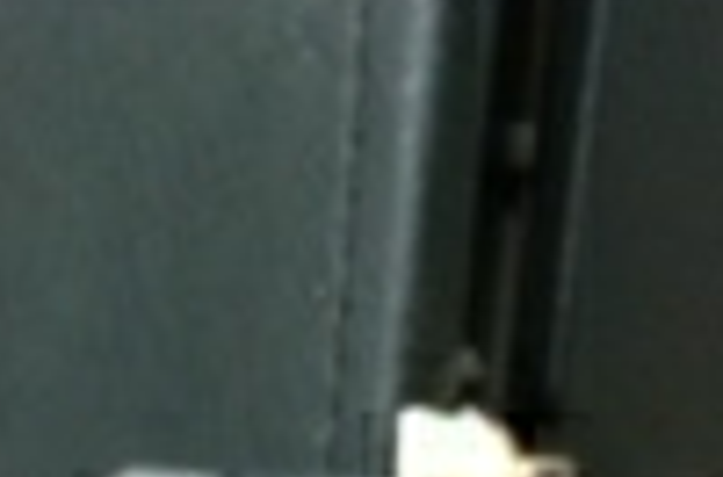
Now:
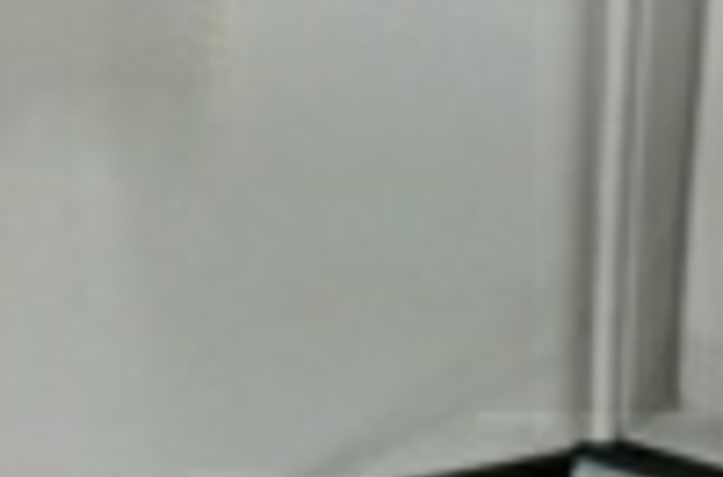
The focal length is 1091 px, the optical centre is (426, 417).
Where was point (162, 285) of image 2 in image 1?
out of view
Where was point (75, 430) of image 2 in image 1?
out of view
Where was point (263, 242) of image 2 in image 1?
out of view
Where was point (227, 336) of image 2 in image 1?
out of view
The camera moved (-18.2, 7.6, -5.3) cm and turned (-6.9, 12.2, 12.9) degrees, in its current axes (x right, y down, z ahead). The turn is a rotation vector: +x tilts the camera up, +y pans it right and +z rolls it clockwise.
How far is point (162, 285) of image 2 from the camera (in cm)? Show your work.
Match in image 1: out of view, so can't triangulate
Estimated depth ≈ 23.3 cm
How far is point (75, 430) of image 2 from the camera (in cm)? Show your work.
Match in image 1: out of view, so can't triangulate
Estimated depth ≈ 23.9 cm
